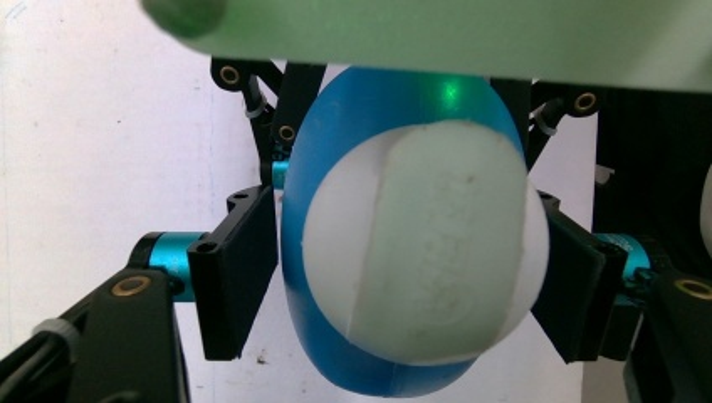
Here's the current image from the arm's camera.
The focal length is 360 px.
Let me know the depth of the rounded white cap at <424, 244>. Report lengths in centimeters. ~5.5 centimeters.
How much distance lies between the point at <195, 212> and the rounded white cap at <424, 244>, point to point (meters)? ~0.277 meters.
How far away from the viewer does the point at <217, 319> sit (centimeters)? ~7.8 centimeters.
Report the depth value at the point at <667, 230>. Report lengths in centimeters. ~39.5 centimeters.
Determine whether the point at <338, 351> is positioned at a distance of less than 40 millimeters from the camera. No.
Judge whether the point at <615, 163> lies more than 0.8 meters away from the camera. No.
